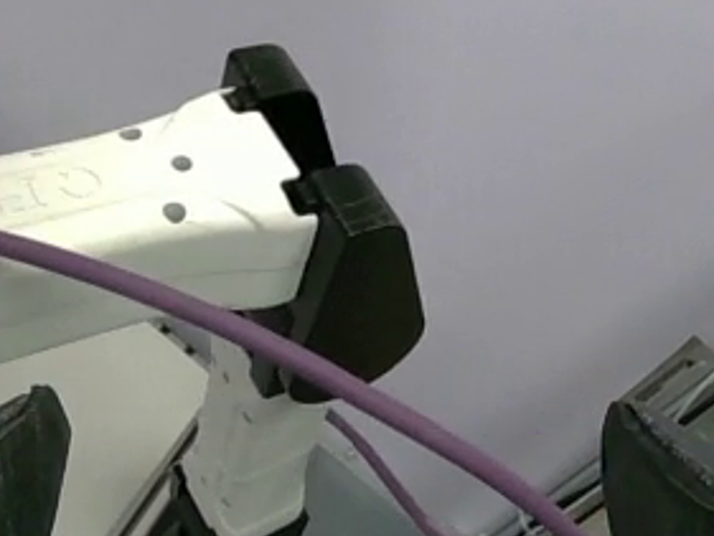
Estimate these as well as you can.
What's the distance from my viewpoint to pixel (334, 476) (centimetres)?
90.6 cm
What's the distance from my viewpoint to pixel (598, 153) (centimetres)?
79.2 cm
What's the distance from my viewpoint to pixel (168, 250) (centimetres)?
30.5 cm
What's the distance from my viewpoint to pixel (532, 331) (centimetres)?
86.8 cm
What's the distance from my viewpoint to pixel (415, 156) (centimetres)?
82.7 cm
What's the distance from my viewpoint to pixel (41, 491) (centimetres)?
13.9 cm
